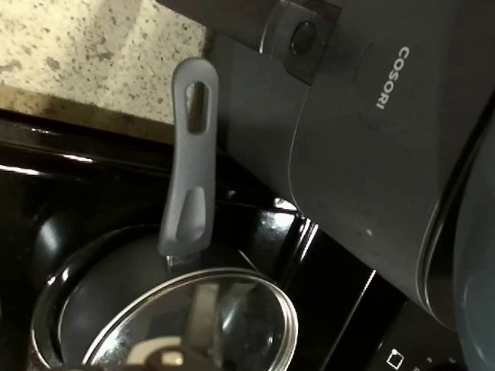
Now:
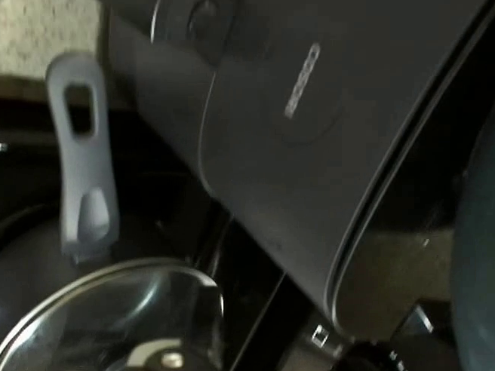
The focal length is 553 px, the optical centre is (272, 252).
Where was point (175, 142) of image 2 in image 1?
[263, 163]
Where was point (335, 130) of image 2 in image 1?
[424, 114]
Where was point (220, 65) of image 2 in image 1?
[313, 82]
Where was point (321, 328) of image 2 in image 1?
[396, 351]
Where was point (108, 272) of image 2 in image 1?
[197, 277]
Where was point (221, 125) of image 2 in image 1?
[312, 134]
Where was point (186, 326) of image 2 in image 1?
[258, 353]
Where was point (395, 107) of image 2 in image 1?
[481, 83]
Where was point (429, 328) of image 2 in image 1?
out of view
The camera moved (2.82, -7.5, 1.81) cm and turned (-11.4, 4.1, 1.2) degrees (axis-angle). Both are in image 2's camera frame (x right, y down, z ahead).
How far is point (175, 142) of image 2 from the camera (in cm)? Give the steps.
Match in image 1: (263, 163)
Lens distortion: small
Without the rotation = (263, 163) rotated by (11.4, -4.1, -1.2) degrees = (218, 45)
Disparity in y = 45 - 142 = -97 px
Pixels from centre = 45 - 252 = -207 px
Depth = (focal length * move down - pixels from centre * move ahead) / disparity = (553 * (-7.5) - (-207) * 1.81) / (-97) = (-4147.5 - (-374.67)) / (-97) = -3772.83 / (-97) = 38.9 cm
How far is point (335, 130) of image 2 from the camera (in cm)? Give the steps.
Match in image 1: (424, 114)
Lens distortion: small
Without the rotation = (424, 114) rotated by (11.4, -4.1, -1.2) degrees = (387, -10)
Disparity in y = -10 - 130 = -140 px
Pixels from centre = -10 - 252 = -262 px
Depth = (focal length * move down - pixels from centre * move ahead) / disparity = (553 * (-7.5) - (-262) * 1.81) / (-140) = (-4147.5 - (-474.22)) / (-140) = -3673.28 / (-140) = 26.2 cm
